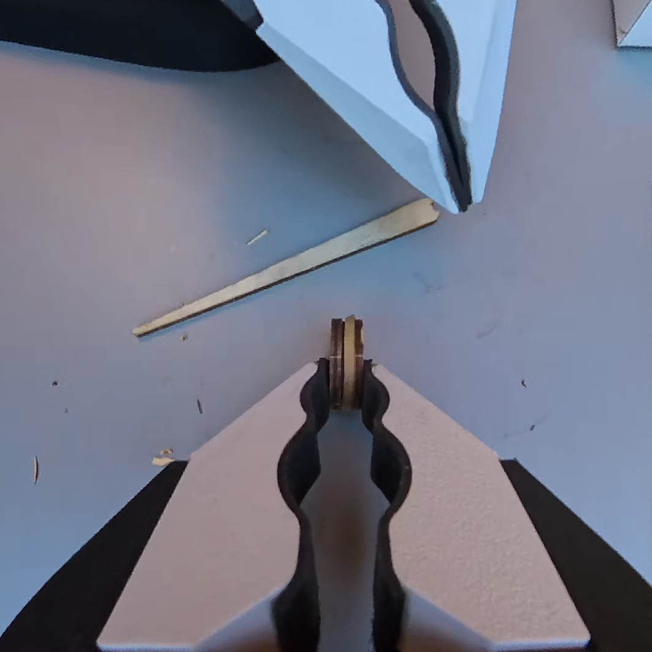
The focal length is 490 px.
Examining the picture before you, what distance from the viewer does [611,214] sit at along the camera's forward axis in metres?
0.17

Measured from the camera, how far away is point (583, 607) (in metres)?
0.06

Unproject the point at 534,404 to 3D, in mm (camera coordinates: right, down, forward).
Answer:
(68, 27, 153)

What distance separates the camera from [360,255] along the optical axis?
167mm

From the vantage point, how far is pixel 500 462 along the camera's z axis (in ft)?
0.29

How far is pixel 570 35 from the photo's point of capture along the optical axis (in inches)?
7.64

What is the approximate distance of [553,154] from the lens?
180 mm

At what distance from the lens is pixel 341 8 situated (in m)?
0.11

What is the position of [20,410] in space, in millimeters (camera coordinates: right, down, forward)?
(-90, 28, 150)

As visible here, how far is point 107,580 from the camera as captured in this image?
6.9cm

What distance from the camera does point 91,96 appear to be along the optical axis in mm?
182

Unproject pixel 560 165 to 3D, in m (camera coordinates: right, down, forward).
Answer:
(0.082, -0.053, 0.179)
